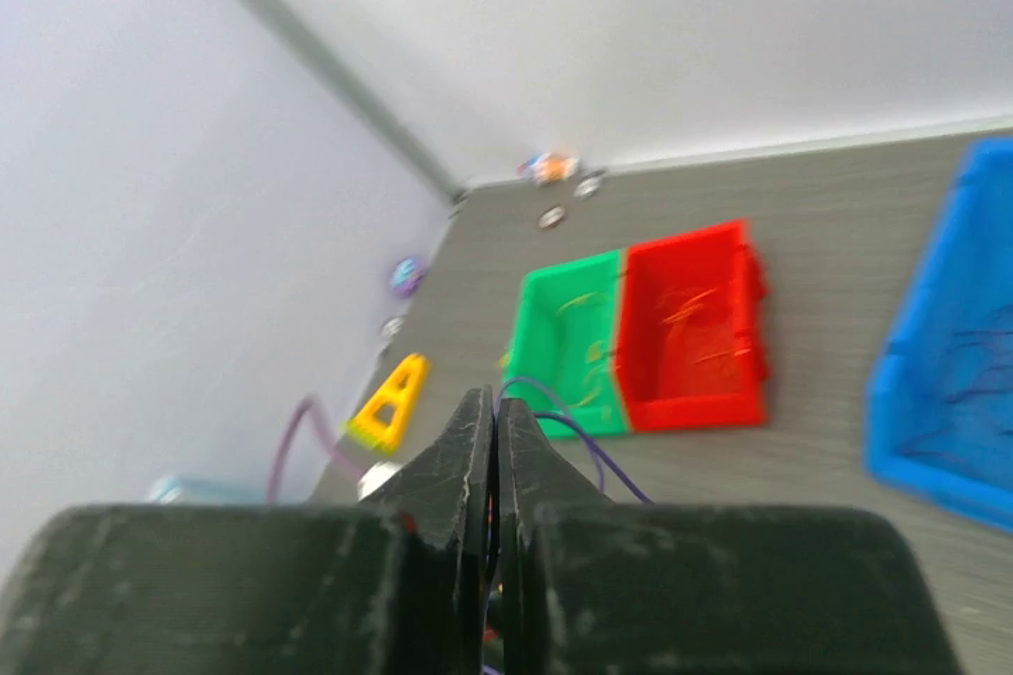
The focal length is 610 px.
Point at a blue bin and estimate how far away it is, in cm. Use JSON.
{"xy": [982, 435], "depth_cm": 42.4}
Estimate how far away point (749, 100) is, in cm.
64.6
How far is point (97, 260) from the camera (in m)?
0.70
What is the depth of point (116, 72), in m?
0.69
